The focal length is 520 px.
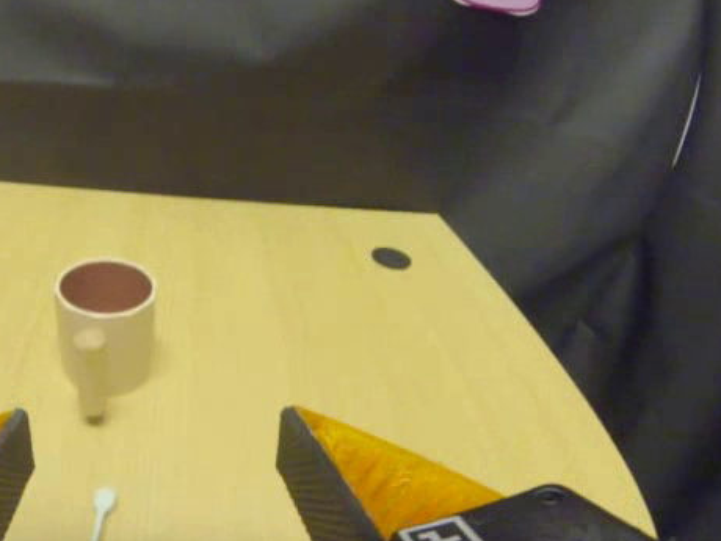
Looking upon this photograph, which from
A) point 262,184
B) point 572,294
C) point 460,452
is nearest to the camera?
point 460,452

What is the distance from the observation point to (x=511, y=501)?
0.093 meters

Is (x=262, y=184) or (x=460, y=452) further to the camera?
(x=262, y=184)

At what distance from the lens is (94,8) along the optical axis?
474mm

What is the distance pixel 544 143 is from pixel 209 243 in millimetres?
527

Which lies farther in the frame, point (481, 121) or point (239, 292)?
point (481, 121)

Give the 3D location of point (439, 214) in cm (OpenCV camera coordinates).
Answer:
(12.4, -9.3, 78.3)

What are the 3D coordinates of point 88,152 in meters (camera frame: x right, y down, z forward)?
(-0.342, -0.175, 0.583)

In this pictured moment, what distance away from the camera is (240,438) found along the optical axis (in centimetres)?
36.2

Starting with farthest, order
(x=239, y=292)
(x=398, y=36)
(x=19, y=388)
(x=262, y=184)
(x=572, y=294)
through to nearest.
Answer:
(x=572, y=294), (x=262, y=184), (x=398, y=36), (x=239, y=292), (x=19, y=388)

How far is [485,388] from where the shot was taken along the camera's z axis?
48.2 centimetres

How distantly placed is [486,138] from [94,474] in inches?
26.22

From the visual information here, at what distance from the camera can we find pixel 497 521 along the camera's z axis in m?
0.086

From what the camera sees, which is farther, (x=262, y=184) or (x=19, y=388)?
(x=262, y=184)

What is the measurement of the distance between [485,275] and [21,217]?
59.9 cm

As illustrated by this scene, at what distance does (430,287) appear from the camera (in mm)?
615

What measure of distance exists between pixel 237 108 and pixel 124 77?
0.483 feet

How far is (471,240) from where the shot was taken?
826 millimetres

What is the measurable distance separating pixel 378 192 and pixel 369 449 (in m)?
0.630

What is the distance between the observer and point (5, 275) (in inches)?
17.05

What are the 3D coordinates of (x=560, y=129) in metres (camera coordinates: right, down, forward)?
(0.327, -0.226, 0.735)

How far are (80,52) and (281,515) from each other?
0.590 metres

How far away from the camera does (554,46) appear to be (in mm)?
651
